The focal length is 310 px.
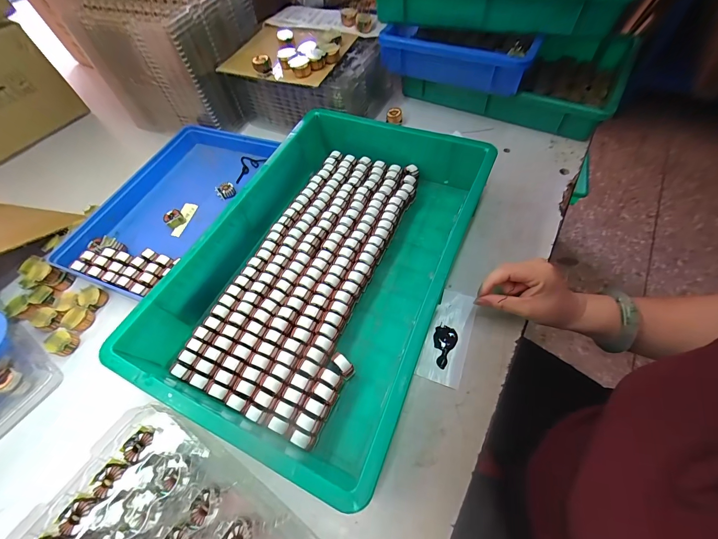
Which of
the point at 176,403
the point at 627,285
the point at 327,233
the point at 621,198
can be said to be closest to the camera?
the point at 176,403

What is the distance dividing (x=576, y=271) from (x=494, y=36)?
40.85 inches

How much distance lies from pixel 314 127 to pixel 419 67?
0.206m

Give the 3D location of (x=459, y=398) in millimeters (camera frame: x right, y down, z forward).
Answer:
(106, 136, 330)

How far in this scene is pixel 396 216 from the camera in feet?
1.424

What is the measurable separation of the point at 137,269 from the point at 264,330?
0.679ft

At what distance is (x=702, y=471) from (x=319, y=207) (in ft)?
1.400

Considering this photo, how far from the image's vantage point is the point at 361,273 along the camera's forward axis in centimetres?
38.5

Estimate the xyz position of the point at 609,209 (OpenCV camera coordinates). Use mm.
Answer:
(1109, -263, 1382)

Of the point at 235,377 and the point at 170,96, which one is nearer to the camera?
the point at 235,377

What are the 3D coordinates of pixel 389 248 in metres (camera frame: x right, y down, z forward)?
(0.041, -0.029, 0.427)

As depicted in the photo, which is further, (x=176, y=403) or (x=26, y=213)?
(x=26, y=213)

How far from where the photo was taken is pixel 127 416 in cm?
30.0

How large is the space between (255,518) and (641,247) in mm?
1625

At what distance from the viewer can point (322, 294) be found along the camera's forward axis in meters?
0.375

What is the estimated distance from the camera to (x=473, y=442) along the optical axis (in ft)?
1.012

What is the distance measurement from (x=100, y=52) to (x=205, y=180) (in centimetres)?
27.4

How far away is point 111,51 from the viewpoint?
0.515 metres

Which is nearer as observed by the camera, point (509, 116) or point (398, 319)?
point (398, 319)

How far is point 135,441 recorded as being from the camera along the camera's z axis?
0.290 metres

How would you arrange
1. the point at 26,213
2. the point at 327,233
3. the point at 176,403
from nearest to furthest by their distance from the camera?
the point at 176,403 < the point at 327,233 < the point at 26,213

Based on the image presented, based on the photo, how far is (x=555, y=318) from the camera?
33.8 centimetres

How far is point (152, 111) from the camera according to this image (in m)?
0.590
